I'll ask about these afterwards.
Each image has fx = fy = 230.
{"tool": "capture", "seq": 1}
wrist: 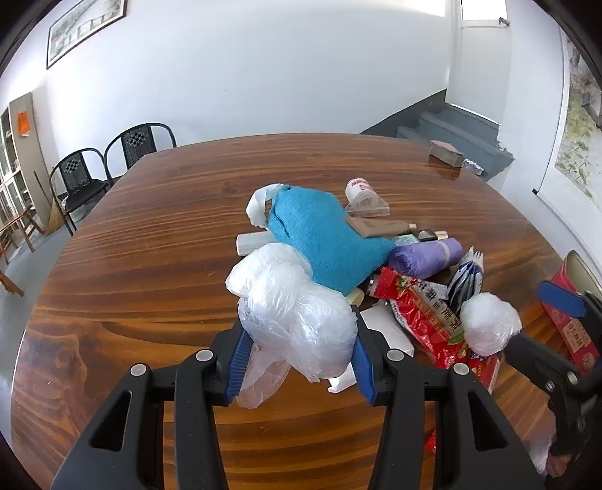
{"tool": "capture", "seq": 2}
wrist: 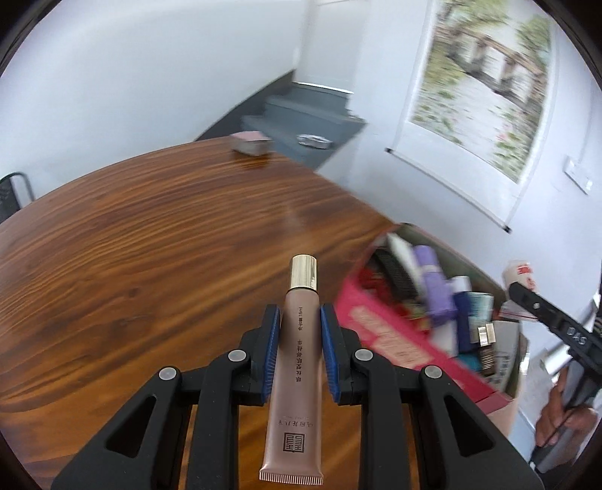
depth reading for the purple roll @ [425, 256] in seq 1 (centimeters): 18.4
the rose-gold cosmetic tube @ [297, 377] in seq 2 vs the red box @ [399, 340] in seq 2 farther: red box
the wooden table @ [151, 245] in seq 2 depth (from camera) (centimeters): 28.5
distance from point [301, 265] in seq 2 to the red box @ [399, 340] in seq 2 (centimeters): 12.2
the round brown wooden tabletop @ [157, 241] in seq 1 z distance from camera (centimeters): 26.2
